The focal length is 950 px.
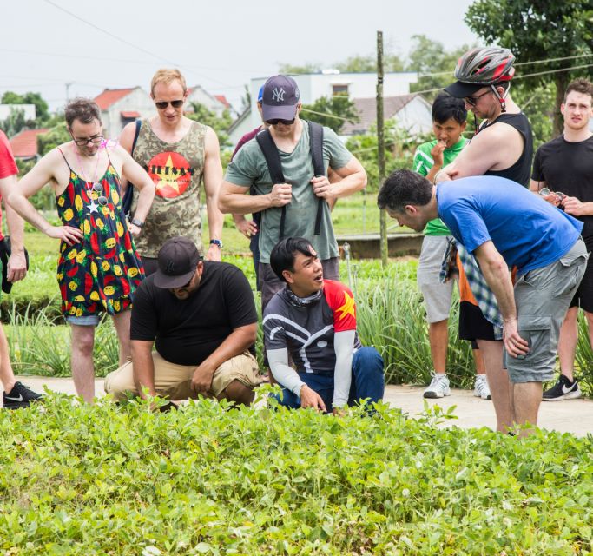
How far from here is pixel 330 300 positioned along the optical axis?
543cm

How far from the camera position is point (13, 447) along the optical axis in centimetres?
458

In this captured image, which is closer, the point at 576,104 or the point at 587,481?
the point at 587,481

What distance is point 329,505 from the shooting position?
12.8 ft

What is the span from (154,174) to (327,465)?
3.10 meters

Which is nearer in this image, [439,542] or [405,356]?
[439,542]

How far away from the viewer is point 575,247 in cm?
460

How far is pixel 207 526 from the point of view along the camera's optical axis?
3527 millimetres

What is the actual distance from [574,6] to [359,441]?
15.0 meters

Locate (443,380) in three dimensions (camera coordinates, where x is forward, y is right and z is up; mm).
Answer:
(6617, 1026, -713)

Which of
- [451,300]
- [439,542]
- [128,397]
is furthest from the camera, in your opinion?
[451,300]

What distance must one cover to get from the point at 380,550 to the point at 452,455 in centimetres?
77

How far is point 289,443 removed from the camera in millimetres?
4289

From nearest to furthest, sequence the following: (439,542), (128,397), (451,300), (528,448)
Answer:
1. (439,542)
2. (528,448)
3. (128,397)
4. (451,300)

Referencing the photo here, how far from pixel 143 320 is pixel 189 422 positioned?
127 cm

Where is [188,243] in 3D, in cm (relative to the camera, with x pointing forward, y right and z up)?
(557, -63, 20)

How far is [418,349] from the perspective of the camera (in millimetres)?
7199

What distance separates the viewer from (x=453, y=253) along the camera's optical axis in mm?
5344

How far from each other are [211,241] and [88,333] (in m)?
1.06

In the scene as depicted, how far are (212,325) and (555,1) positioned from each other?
13.6 metres

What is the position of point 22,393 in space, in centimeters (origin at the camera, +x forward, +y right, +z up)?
(631, -183, -77)

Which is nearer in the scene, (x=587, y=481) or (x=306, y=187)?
(x=587, y=481)

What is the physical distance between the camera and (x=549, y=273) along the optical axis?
455 cm
